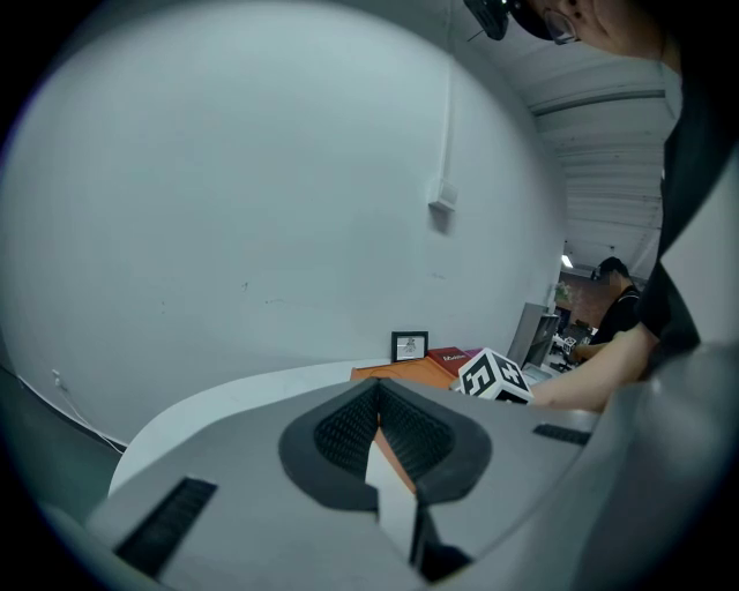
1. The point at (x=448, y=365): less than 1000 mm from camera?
Yes.
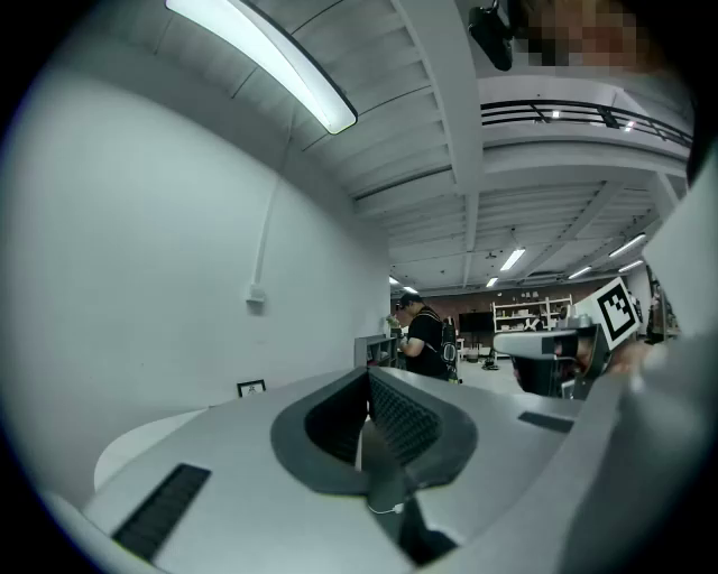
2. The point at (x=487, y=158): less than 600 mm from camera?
No.
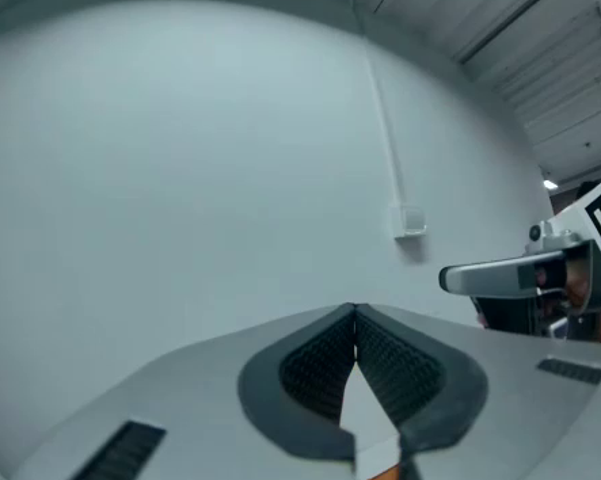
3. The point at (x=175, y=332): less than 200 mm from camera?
No.
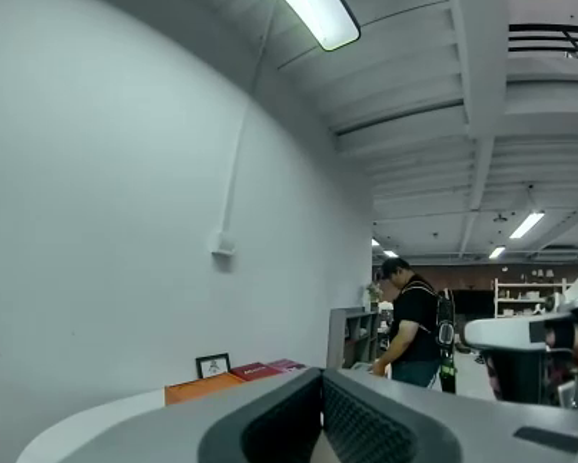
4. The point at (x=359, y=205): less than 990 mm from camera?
No.
